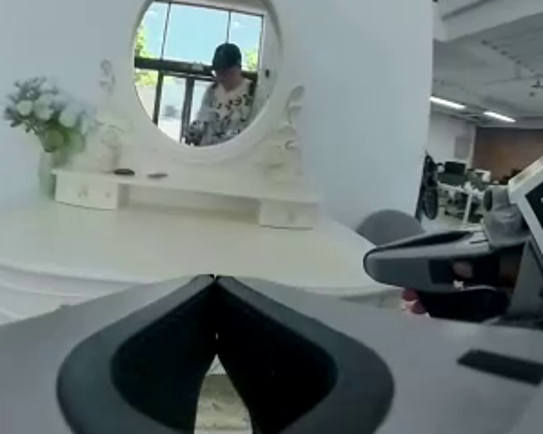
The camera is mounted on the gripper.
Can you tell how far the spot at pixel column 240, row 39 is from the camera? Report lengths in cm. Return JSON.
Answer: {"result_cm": 70.7}
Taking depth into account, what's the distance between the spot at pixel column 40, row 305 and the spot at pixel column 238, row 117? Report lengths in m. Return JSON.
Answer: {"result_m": 0.688}
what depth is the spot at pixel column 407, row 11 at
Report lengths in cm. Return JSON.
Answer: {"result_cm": 85.7}
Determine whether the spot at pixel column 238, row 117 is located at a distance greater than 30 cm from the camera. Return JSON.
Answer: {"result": true}
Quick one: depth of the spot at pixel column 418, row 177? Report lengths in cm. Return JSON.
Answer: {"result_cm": 109.5}
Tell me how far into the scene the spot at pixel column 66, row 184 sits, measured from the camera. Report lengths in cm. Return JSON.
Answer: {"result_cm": 57.0}
